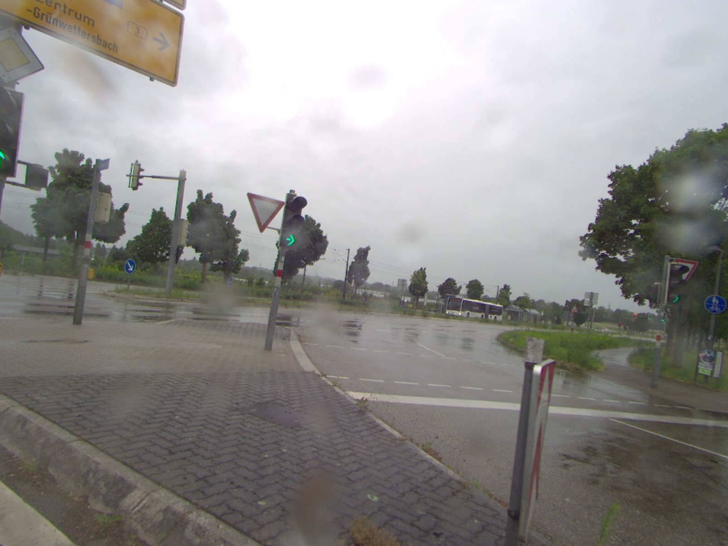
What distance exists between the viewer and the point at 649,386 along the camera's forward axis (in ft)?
42.8

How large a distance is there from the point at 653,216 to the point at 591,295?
1342 cm

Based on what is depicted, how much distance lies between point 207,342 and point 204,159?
362 cm

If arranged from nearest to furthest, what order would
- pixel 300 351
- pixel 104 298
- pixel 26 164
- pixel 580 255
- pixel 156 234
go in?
pixel 26 164, pixel 300 351, pixel 104 298, pixel 580 255, pixel 156 234

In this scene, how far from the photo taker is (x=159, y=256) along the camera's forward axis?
57.0 meters

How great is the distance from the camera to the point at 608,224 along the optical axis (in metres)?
18.3

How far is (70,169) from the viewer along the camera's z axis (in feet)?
121

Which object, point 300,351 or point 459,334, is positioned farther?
point 459,334

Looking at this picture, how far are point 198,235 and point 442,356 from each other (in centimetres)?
3435

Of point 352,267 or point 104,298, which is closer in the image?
point 104,298

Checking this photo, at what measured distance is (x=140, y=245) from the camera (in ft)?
178

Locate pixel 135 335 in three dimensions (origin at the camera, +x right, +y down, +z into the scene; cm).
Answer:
(-473, 124, 927)

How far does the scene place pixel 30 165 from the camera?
21.8ft

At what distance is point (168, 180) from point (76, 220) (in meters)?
19.4

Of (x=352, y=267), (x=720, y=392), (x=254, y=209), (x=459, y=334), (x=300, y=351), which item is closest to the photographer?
(x=254, y=209)

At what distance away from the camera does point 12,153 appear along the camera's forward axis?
6.15 metres

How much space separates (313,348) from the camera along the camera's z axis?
37.8 feet

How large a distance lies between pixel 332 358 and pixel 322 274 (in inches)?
73.2

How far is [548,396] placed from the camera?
356 inches

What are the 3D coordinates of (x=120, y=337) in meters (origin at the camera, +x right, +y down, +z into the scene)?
(-4.76, 1.22, 8.76)

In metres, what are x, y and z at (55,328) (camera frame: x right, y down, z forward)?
(-6.00, 1.05, 8.72)

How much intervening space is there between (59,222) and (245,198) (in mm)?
32722

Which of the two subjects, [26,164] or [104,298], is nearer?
[26,164]
